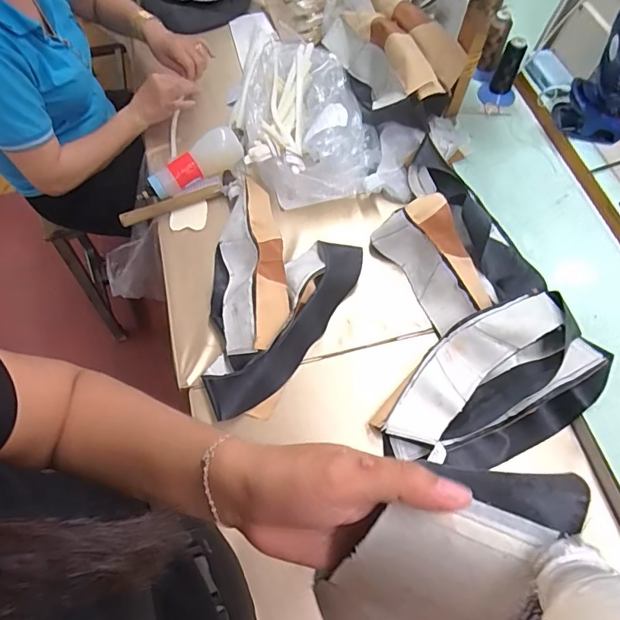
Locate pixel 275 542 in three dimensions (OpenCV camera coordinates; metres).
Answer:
(-0.018, 0.124, 0.241)

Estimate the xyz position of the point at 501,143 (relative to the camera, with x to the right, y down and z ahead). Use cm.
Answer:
(35.2, -30.6, 85.7)

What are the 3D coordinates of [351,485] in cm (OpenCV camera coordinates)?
(1.8, 7.9, 20.5)

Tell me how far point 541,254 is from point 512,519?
66.4cm

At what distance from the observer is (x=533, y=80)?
2.941ft

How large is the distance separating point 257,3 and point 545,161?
752 millimetres

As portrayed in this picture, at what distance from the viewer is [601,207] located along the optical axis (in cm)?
77.5

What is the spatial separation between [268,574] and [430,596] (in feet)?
1.426

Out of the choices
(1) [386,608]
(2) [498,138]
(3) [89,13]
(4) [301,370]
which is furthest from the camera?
(3) [89,13]

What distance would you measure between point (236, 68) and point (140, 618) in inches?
42.36

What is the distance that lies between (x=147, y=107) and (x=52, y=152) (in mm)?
189

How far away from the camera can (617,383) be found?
64.4 centimetres

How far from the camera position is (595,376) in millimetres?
643

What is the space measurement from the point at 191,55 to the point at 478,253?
647mm

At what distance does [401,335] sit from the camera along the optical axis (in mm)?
720

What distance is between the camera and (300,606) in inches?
22.31

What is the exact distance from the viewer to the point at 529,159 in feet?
2.755

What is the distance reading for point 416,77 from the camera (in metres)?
0.753

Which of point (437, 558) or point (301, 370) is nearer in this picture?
point (437, 558)

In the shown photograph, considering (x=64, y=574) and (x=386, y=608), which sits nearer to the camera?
(x=64, y=574)

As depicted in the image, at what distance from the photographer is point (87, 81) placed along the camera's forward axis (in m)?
0.863

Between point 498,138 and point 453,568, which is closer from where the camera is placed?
point 453,568

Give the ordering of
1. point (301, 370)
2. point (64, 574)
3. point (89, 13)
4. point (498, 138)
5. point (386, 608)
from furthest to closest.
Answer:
1. point (89, 13)
2. point (498, 138)
3. point (301, 370)
4. point (386, 608)
5. point (64, 574)
